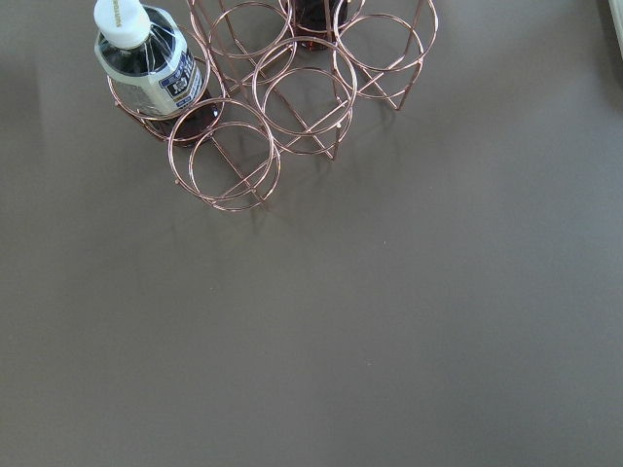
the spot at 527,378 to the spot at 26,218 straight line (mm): 554
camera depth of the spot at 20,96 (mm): 504
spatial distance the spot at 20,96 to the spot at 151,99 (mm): 264
